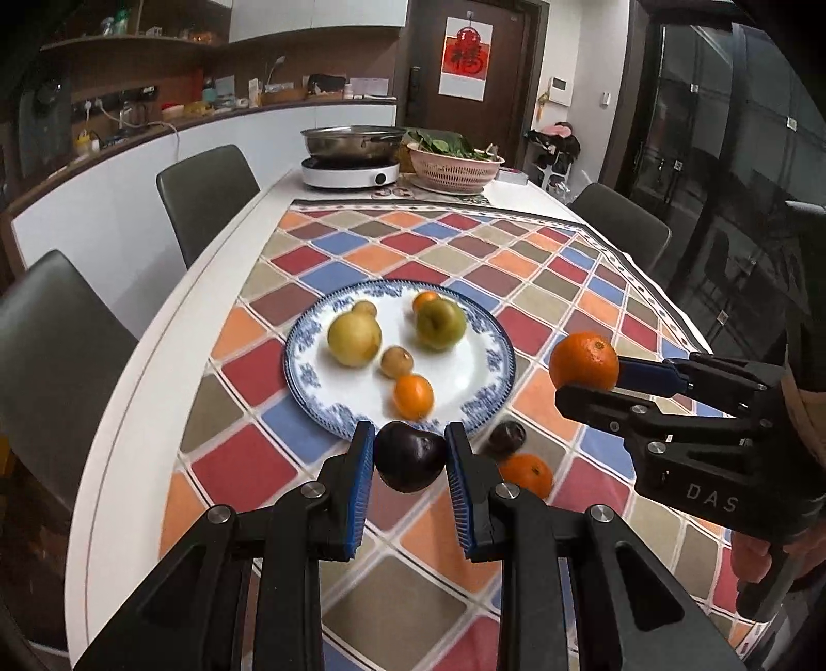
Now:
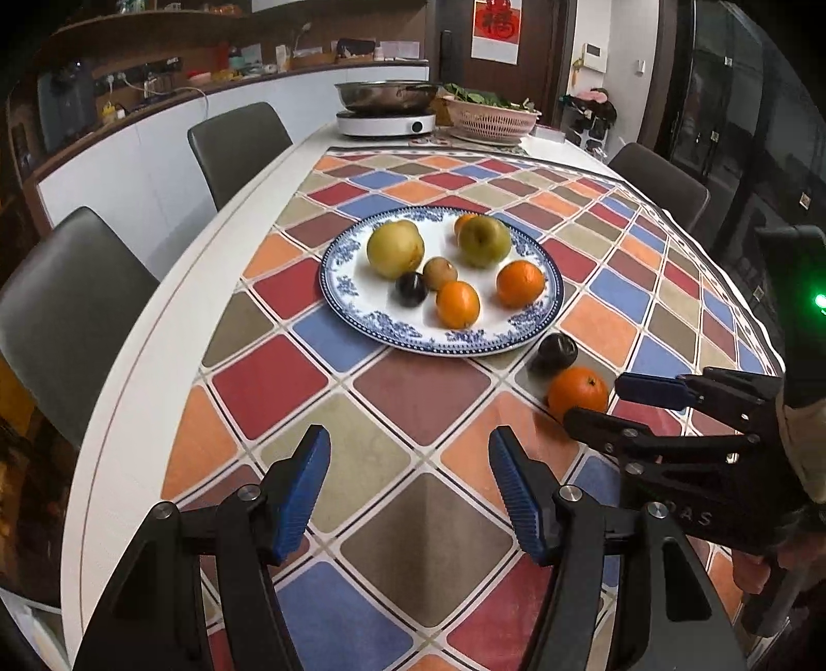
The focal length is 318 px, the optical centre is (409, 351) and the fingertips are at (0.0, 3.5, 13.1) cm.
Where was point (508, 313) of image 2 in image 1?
[461, 400]
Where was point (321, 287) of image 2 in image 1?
[285, 376]
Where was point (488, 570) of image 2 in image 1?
[446, 630]
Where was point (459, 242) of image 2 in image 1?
[416, 323]
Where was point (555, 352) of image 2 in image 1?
[504, 440]
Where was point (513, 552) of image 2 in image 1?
[467, 614]
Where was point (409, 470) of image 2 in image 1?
[373, 553]
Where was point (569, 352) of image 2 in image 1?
[517, 438]
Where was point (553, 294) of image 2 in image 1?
[506, 376]
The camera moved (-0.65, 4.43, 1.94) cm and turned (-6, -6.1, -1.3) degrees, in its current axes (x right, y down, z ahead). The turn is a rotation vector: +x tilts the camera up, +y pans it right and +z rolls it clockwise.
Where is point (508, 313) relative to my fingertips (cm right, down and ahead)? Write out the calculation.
Match in image 1: (461, 400)
Lens distortion: small
Corrected for the turn = (461, 400) rotated by (6, 6.1, 1.3) degrees = (495, 369)
Shift in y = 369 - 313 = 56 px
Pixels from centre = 369 - 351 = 18 px
Depth = (focal length × move down - pixels from centre × move ahead) / shift = (318 × 4.43 - 18 × 1.94) / 56 = (1408.74 - 34.92) / 56 = 1373.82 / 56 = 24.5 cm
Right of the camera ≈ 7.9 cm
Down from the camera ≈ -3.0 cm
Offset = (right, down, depth) - fingertips = (7.9, -3.0, 24.5) - (0.0, 3.5, 13.1) = (7.9, -6.5, 11.4) cm
Between the fingers? no
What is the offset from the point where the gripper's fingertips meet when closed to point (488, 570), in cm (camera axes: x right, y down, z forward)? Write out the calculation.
Match in image 1: (446, 630)
Lens distortion: too large to triangulate
Depth ≈ 13.3 cm
Right of the camera ≈ 4.1 cm
Down from the camera ≈ 11.4 cm
Offset = (right, down, depth) - fingertips = (4.1, 11.4, 13.3) - (0.0, 3.5, 13.1) = (4.1, 7.9, 0.2) cm
Between the fingers? no
